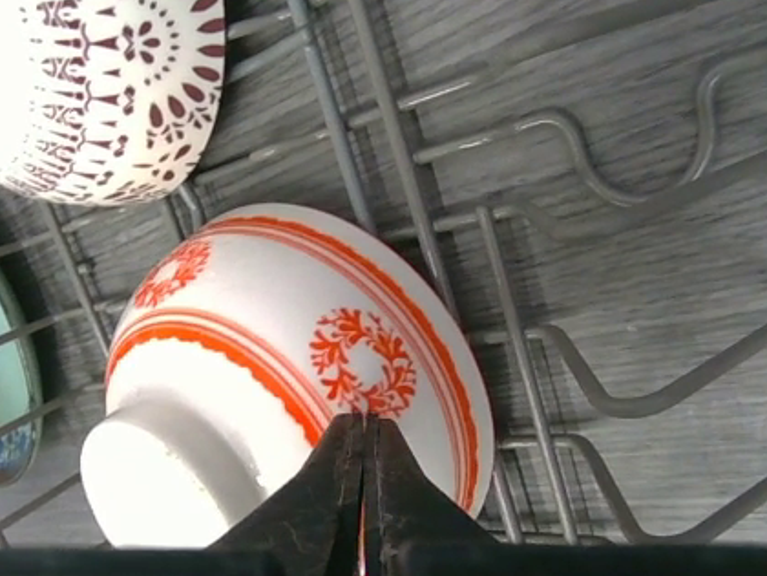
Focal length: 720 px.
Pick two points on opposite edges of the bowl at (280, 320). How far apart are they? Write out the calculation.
Actual size: about 8.8 cm
Opposite edges: (107, 389), (468, 348)
Size in the image = sqrt((468 - 107)^2 + (389 - 348)^2) = 363 px
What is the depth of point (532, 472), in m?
0.188
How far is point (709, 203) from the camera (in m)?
0.141
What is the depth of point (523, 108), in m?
0.153
